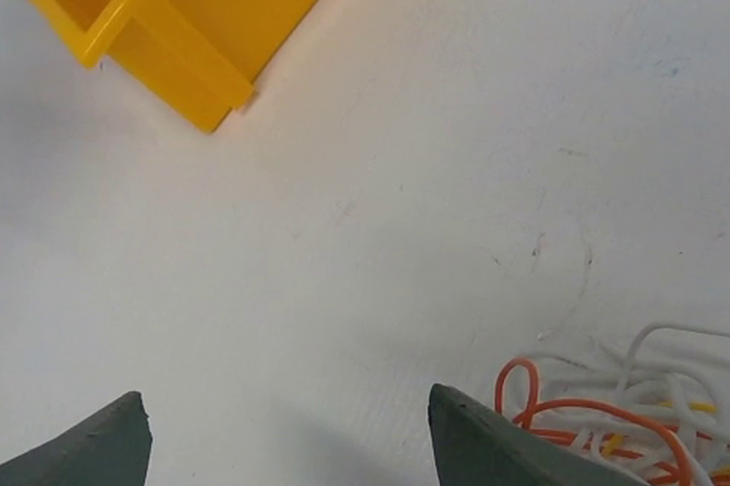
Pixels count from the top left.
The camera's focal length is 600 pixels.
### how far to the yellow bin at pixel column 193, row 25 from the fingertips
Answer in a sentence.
The gap is 182 mm.

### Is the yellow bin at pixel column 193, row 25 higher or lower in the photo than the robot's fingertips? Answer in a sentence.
In the photo, the yellow bin at pixel column 193, row 25 appears higher than the robot's fingertips.

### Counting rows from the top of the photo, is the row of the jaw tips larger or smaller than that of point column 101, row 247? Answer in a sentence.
The row number is larger for the jaw tips.

